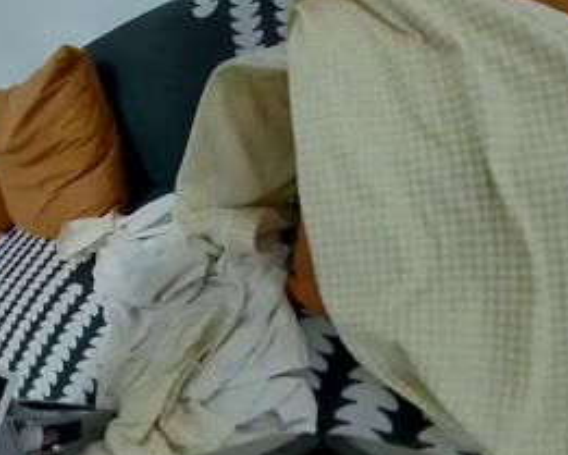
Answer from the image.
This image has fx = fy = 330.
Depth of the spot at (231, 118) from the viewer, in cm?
roughly 30.6 centimetres

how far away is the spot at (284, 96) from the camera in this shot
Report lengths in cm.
roughly 29.8 centimetres

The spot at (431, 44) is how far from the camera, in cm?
roughly 17.0 centimetres

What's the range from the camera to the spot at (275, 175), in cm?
roughly 35.0 centimetres

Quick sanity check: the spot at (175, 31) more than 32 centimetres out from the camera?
yes

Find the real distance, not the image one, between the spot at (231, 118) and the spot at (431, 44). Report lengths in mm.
roughly 189 millimetres

